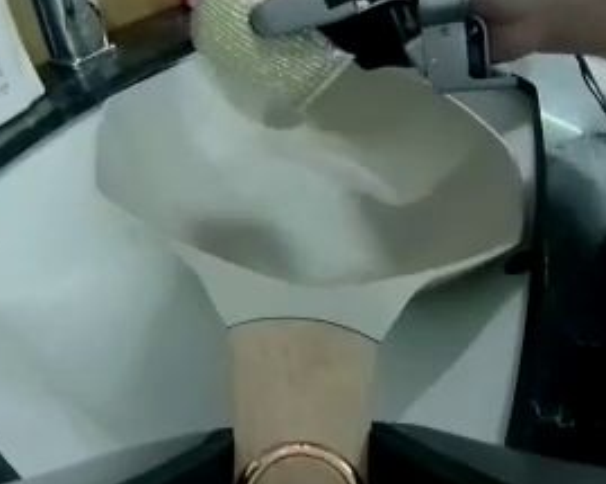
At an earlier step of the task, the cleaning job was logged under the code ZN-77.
Estimate the extra distance from the camera to the scrubber at x=255, y=43 compared with point x=147, y=329. I need it in cm. Round it. Answer: Depth difference is 7cm.
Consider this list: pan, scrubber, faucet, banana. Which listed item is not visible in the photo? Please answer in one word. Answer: Banana
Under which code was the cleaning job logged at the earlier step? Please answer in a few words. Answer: The code ZN-77.
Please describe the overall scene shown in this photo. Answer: A pale pan with a light wooden handle is held over a white sink with a dark surround. Above the pan, a gripper holds a yellowish-green textured scrubber. Part of a metallic faucet and a white container are visible at the upper left.
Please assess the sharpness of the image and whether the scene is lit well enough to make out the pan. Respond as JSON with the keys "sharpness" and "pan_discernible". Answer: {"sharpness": "somewhat blurry", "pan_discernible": true}
